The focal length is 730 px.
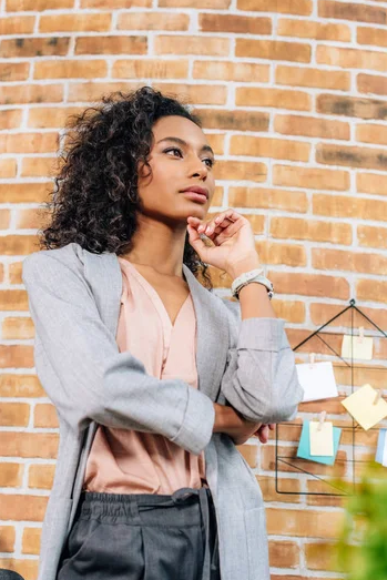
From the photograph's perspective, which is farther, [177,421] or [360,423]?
[360,423]

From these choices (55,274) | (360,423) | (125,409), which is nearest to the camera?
(125,409)

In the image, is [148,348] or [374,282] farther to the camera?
[374,282]

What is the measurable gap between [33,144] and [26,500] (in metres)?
1.07

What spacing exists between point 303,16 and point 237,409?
1453mm

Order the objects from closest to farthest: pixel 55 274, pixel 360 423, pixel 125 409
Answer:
pixel 125 409 < pixel 55 274 < pixel 360 423

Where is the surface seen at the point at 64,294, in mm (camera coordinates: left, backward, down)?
(245, -1387, 9)

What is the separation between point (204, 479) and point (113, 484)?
183 millimetres

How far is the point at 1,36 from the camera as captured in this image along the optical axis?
239cm

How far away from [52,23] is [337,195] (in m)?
1.07

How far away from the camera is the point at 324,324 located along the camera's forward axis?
2112 millimetres

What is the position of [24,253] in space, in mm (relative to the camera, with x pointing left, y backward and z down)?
(507, -2194, -110)

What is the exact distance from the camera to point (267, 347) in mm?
1403

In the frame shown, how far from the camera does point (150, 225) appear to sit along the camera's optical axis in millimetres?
1659

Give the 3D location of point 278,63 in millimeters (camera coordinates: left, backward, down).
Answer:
(-266, -2284, -704)

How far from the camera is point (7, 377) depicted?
2.11 m

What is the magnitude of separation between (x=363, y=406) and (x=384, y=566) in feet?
5.57

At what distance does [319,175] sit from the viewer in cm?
222

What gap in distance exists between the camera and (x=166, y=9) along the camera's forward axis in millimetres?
2324

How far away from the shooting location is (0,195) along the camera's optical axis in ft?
7.40

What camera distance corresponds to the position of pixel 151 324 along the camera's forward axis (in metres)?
1.44

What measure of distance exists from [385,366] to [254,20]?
1.15 metres
